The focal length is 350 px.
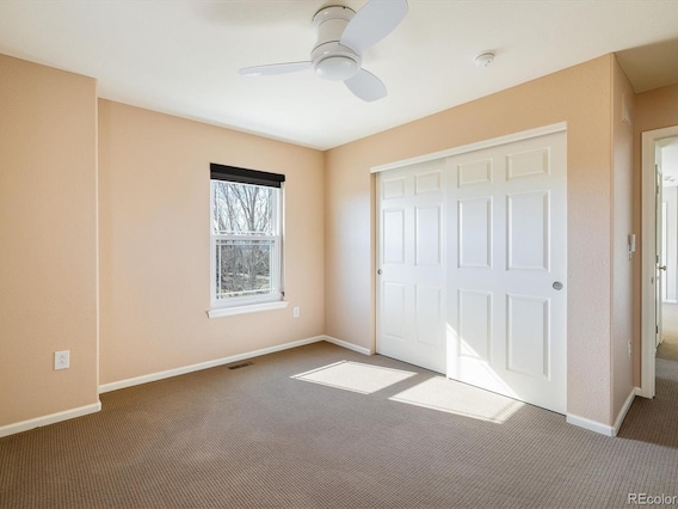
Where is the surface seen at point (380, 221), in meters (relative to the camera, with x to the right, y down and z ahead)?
(0.46, -0.38, 4.04)

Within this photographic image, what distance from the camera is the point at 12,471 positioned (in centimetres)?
187

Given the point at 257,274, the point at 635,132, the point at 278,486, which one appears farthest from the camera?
the point at 257,274

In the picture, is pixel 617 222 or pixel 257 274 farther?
pixel 257 274

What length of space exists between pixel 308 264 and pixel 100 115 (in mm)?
2619

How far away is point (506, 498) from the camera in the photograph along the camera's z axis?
178cm

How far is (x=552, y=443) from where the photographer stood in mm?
2279

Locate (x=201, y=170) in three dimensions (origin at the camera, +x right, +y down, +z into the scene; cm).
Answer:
(-141, -86, 351)

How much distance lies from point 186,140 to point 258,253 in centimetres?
142

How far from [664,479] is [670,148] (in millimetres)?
4242

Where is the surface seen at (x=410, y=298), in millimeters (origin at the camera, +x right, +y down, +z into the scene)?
(747, 462, 3773)

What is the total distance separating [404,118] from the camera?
11.5ft

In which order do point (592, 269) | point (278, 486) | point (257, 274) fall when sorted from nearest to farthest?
1. point (278, 486)
2. point (592, 269)
3. point (257, 274)

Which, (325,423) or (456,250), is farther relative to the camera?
(456,250)

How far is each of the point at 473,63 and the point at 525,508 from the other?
8.55 feet

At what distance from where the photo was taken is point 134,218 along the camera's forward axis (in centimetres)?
309

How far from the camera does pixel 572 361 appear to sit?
8.32 ft

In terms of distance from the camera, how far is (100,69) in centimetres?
243

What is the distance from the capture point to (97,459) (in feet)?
6.57

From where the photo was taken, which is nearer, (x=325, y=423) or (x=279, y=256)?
(x=325, y=423)

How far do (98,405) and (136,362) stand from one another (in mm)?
553

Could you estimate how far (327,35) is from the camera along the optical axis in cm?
189

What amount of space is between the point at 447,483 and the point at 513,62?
2645 millimetres
